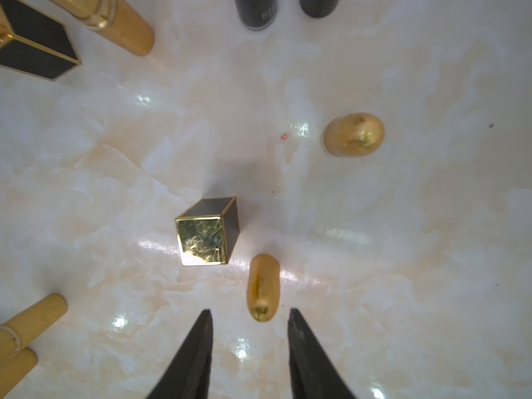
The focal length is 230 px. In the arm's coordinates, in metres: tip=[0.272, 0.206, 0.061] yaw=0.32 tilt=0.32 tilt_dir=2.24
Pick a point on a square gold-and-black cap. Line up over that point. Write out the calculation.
Square gold-and-black cap: pixel (207, 231)
Going straight down, the gripper lands at: (254, 304)
Gap right in the image ≈ -0.022 m
Gap up in the image ≈ 0.033 m
Image right, in the arm's axes = (cos(yaw), sin(yaw)) = (cos(0.32), sin(0.32)) = (0.949, 0.315)
Image up, in the arm's axes = (-sin(yaw), cos(yaw)) = (-0.315, 0.949)
Move = gap right × image right + gap up × image up = -0.022 × (0.949, 0.315) + 0.033 × (-0.315, 0.949) = (-0.031, 0.024) m
Goal = tip + move = (0.272, 0.206) + (-0.031, 0.024) = (0.241, 0.230) m
Length of the move = √((-0.031)² + 0.024²) = 0.039 m
Lined up before the move (within 0.02 m)? 0.039 ≥ 0.02, so no
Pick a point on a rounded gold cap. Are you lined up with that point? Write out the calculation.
Rounded gold cap: pixel (263, 288)
Going straight down, the gripper lands at: (254, 304)
Gap right in the image ≈ 0.005 m
Gap up in the image ≈ 0.005 m
Image right, in the arm's axes = (cos(yaw), sin(yaw)) = (cos(0.32), sin(0.32)) = (0.949, 0.315)
Image up, in the arm's axes = (-sin(yaw), cos(yaw)) = (-0.315, 0.949)
Move = gap right × image right + gap up × image up = 0.005 × (0.949, 0.315) + 0.005 × (-0.315, 0.949) = (0.003, 0.006) m
Goal = tip + move = (0.272, 0.206) + (0.003, 0.006) = (0.275, 0.212) m
Length of the move = √(0.003² + 0.006²) = 0.007 m
Lined up (within 0.02 m)? 0.007 < 0.02, so yes
